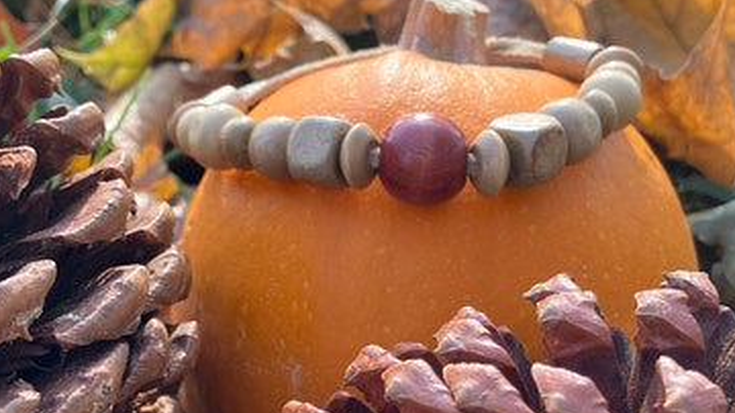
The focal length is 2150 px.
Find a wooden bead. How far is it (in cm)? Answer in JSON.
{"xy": [423, 158], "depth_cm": 32.0}
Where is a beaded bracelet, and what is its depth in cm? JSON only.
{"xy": [425, 135], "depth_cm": 32.0}
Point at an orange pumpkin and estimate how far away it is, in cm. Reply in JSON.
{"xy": [403, 250], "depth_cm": 32.5}
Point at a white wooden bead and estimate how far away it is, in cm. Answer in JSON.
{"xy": [531, 146], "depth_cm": 32.2}
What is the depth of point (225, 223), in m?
0.342
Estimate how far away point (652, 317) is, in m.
0.286
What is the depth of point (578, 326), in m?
0.285
